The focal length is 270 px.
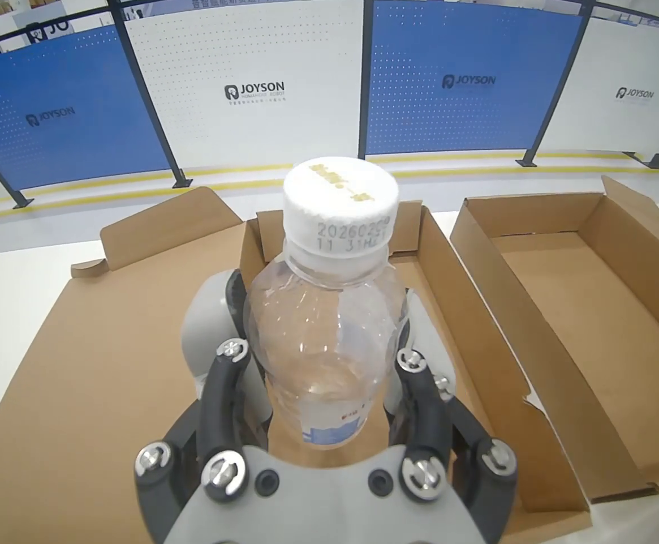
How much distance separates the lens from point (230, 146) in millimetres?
2150

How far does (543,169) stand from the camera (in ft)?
7.356

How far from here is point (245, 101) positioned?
194.5 centimetres

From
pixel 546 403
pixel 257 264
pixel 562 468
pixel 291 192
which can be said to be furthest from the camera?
pixel 257 264

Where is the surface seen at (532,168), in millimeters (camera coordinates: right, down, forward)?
(1680, -864, 2258)

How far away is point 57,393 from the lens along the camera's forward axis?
0.223 meters

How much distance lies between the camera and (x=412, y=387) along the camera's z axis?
0.082 metres

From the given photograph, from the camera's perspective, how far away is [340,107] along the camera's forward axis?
6.648 feet

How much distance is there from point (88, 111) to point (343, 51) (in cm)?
183.6

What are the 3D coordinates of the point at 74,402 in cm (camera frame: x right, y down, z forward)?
(-22.3, 11.3, 21.1)

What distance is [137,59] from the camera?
1.701m

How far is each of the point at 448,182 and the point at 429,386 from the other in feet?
7.649

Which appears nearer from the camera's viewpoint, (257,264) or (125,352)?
(125,352)

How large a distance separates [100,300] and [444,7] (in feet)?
7.699

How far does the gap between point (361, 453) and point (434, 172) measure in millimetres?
2377

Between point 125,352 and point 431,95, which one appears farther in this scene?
point 431,95

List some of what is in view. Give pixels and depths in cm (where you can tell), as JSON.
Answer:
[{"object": "clear bottle", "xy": [330, 276]}, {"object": "cardboard box", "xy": [108, 378], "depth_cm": 22.0}]

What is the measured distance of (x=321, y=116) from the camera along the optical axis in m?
2.062
